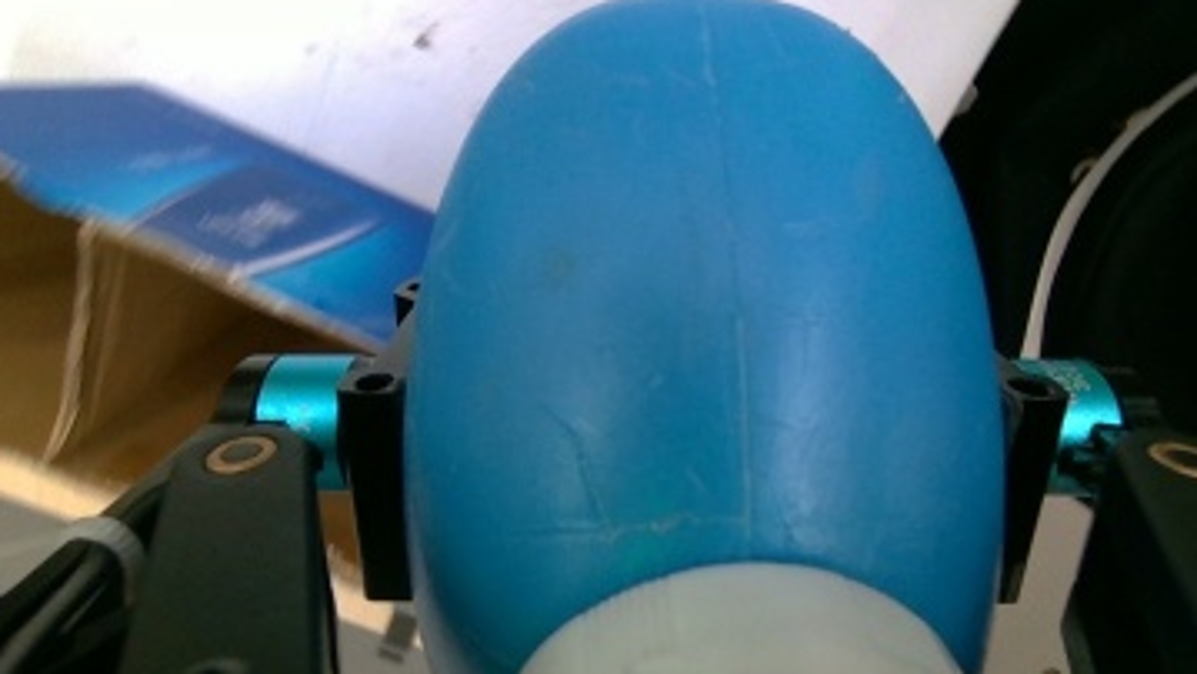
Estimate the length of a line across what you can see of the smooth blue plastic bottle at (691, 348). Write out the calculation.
True size: about 6.0 cm
Endpoints: (415, 348), (991, 348)
Size in pixels = 991 - 415 = 576 px
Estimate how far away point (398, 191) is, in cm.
39.0
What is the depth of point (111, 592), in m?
0.064
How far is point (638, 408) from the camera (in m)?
0.065
